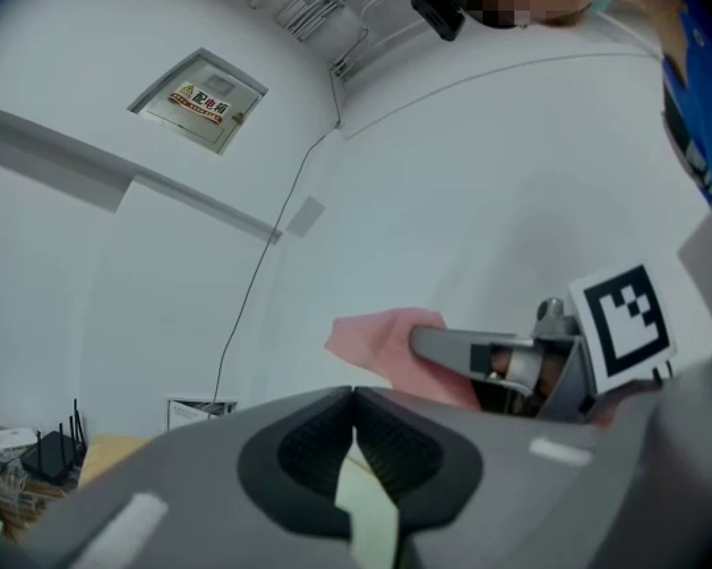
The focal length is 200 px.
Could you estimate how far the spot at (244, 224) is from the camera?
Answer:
31 in
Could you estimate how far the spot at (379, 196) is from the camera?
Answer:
27 in
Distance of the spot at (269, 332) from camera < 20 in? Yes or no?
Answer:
no
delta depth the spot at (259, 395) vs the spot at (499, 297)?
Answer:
15 in
